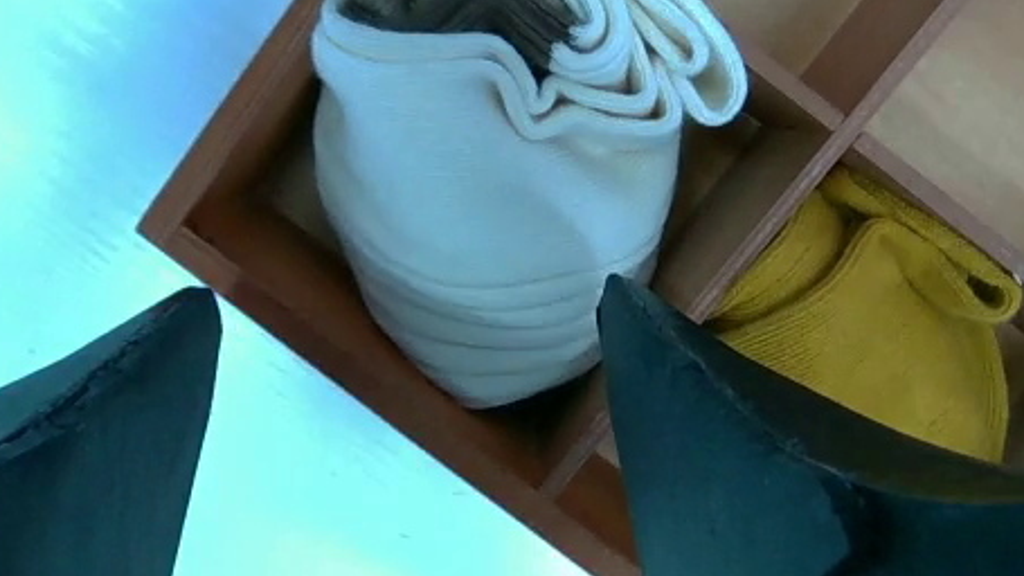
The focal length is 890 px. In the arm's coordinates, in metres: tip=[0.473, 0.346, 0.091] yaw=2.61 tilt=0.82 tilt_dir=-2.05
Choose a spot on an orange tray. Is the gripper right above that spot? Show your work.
Orange tray: pixel (325, 336)
Going straight down, the gripper lands at: (412, 292)
Error right in the image ≈ -0.015 m
Error up in the image ≈ -0.008 m
Image right, in the arm's axes = (cos(yaw), sin(yaw)) = (cos(2.61), sin(2.61)) = (-0.862, 0.507)
Image up, in the arm's axes = (-sin(yaw), cos(yaw)) = (-0.507, -0.862)
Move = error right × image right + error up × image up = -0.015 × (-0.862, 0.507) + (-0.008) × (-0.507, -0.862) = (0.017, -0.001) m
New position = tip + move = (0.473, 0.346) + (0.017, -0.001) = (0.490, 0.345) m
Length of the move = √(0.017² + (-0.001)²) = 0.017 m
Lined up (within 0.02 m)? 0.017 < 0.02, so yes
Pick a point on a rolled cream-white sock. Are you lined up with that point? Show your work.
Rolled cream-white sock: pixel (491, 183)
Going straight down, the gripper lands at: (412, 292)
Error right in the image ≈ 0.014 m
Error up in the image ≈ 0.019 m
Image right, in the arm's axes = (cos(yaw), sin(yaw)) = (cos(2.61), sin(2.61)) = (-0.862, 0.507)
Image up, in the arm's axes = (-sin(yaw), cos(yaw)) = (-0.507, -0.862)
Move = error right × image right + error up × image up = 0.014 × (-0.862, 0.507) + 0.019 × (-0.507, -0.862) = (-0.022, -0.009) m
New position = tip + move = (0.473, 0.346) + (-0.022, -0.009) = (0.451, 0.337) m
Length of the move = √((-0.022)² + (-0.009)²) = 0.024 m
Lined up (within 0.02 m)? 0.024 ≥ 0.02, so no
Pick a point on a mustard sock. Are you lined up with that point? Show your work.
Mustard sock: pixel (874, 318)
Going straight down, the gripper lands at: (412, 292)
Error right in the image ≈ 0.081 m
Error up in the image ≈ -0.006 m
Image right, in the arm's axes = (cos(yaw), sin(yaw)) = (cos(2.61), sin(2.61)) = (-0.862, 0.507)
Image up, in the arm's axes = (-sin(yaw), cos(yaw)) = (-0.507, -0.862)
Move = error right × image right + error up × image up = 0.081 × (-0.862, 0.507) + (-0.006) × (-0.507, -0.862) = (-0.067, 0.046) m
New position = tip + move = (0.473, 0.346) + (-0.067, 0.046) = (0.406, 0.392) m
Length of the move = √((-0.067)² + 0.046²) = 0.081 m
Lined up (within 0.02 m)? 0.081 ≥ 0.02, so no
